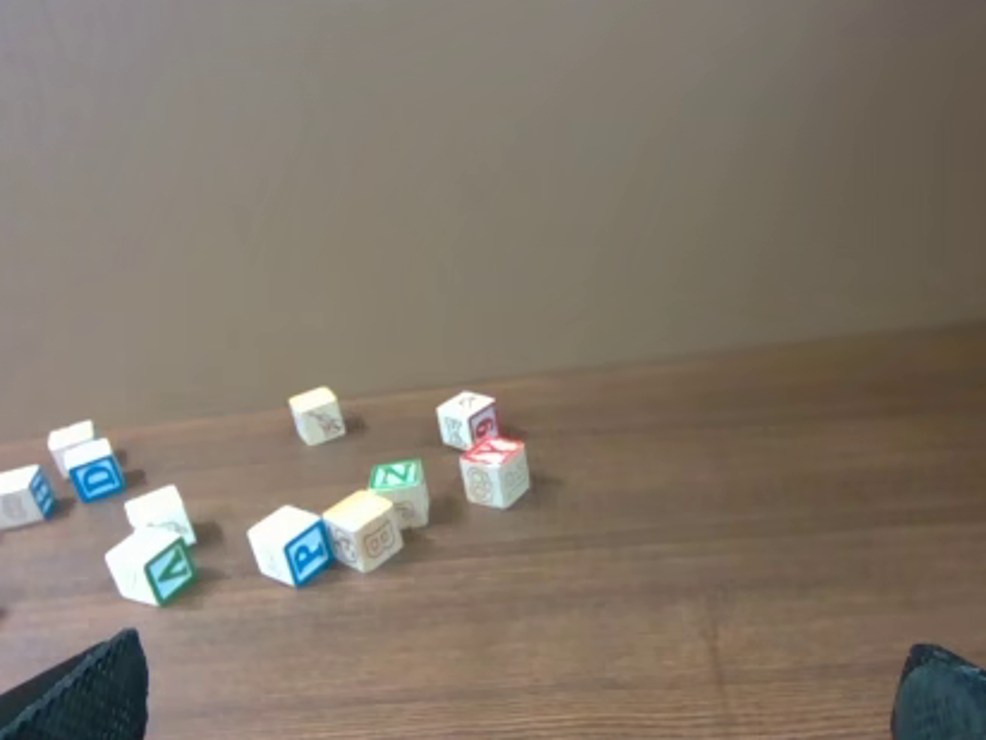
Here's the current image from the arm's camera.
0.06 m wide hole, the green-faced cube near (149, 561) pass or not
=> Yes
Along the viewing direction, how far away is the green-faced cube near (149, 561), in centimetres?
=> 41.9 cm
